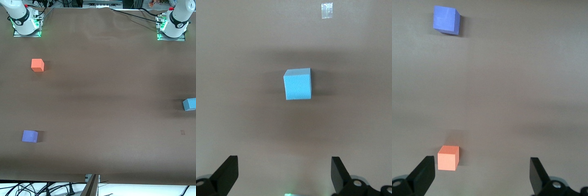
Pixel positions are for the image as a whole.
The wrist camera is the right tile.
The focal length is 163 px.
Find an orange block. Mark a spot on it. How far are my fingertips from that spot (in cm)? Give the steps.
Where the fingertips would meet: pixel (483, 160), depth ≈ 16.4 cm
Orange block: pixel (448, 158), depth ≈ 54.8 cm
Ahead = object depth - fingertip depth = 54.8 - 16.4 = 38.4 cm
Right of the fingertips ≈ -14.4 cm
Down from the fingertips ≈ 13.3 cm
Straight-line distance = √(ahead² + right² + down²) = √(38.4² + (-14.4)² + 13.3²) = 43.1 cm
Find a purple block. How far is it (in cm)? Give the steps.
Pixel: (447, 19)
Edges: (433, 19), (459, 21)
Size in the image = √((459 - 433)² + (21 - 19)²) = 26 px
Real size ≈ 7.5 cm
Depth = focal length × real size / size in the image = 163 × 7.5 / 26 = 47.0 cm
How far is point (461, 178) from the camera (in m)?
0.635
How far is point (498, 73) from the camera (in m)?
0.544
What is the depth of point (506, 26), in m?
0.512
